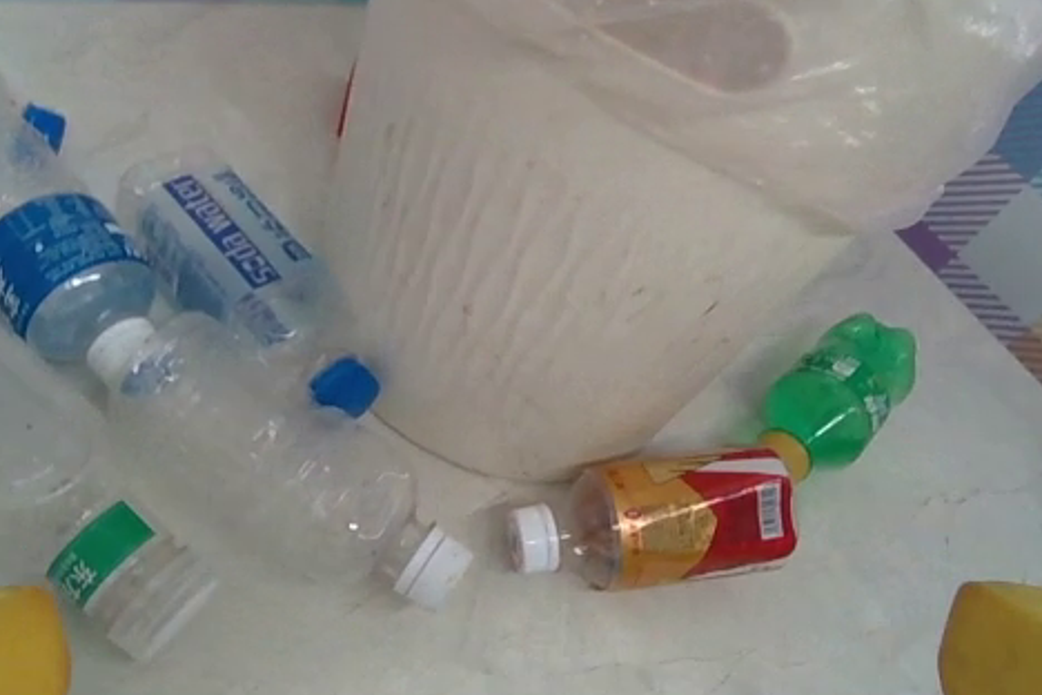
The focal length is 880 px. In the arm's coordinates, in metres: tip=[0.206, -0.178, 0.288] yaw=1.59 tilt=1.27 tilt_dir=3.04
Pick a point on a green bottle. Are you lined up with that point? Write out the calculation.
Green bottle: pixel (851, 379)
Spot straight below the gripper: below the image
Gap right in the image ~ 0.288 m
Gap up in the image ~ 0.280 m
Image right, in the arm's axes = (cos(yaw), sin(yaw)) = (cos(1.59), sin(1.59)) = (-0.019, 1.000)
Image up, in the arm's axes = (-sin(yaw), cos(yaw)) = (-1.000, -0.019)
Move = gap right * image right + gap up * image up = 0.288 * (-0.019, 1.000) + 0.280 * (-1.000, -0.019) = (-0.285, 0.283) m
Goal = tip + move = (0.206, -0.178) + (-0.285, 0.283) = (-0.079, 0.105) m
Distance to move = sqrt((-0.285)**2 + 0.283**2) = 0.402 m
Lined up (within 0.02 m)? 0.402 >= 0.02, so no
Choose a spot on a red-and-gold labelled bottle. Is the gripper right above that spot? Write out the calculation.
Red-and-gold labelled bottle: pixel (713, 513)
Spot straight below the gripper: below the image
Gap right in the image ~ 0.182 m
Gap up in the image ~ 0.176 m
Image right, in the arm's axes = (cos(yaw), sin(yaw)) = (cos(1.59), sin(1.59)) = (-0.019, 1.000)
Image up, in the arm's axes = (-sin(yaw), cos(yaw)) = (-1.000, -0.019)
Move = gap right * image right + gap up * image up = 0.182 * (-0.019, 1.000) + 0.176 * (-1.000, -0.019) = (-0.179, 0.179) m
Goal = tip + move = (0.206, -0.178) + (-0.179, 0.179) = (0.027, 0.001) m
Distance to move = sqrt((-0.179)**2 + 0.179**2) = 0.253 m
Lined up (within 0.02 m)? 0.253 >= 0.02, so no
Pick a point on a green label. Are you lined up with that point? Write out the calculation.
Green label: pixel (119, 533)
Spot straight below the gripper: below the image
Gap right in the image ~ -0.063 m
Gap up in the image ~ 0.128 m
Image right, in the arm's axes = (cos(yaw), sin(yaw)) = (cos(1.59), sin(1.59)) = (-0.019, 1.000)
Image up, in the arm's axes = (-sin(yaw), cos(yaw)) = (-1.000, -0.019)
Move = gap right * image right + gap up * image up = -0.063 * (-0.019, 1.000) + 0.128 * (-1.000, -0.019) = (-0.127, -0.065) m
Goal = tip + move = (0.206, -0.178) + (-0.127, -0.065) = (0.079, -0.243) m
Distance to move = sqrt((-0.127)**2 + (-0.065)**2) = 0.143 m
Lined up (within 0.02 m)? 0.143 >= 0.02, so no
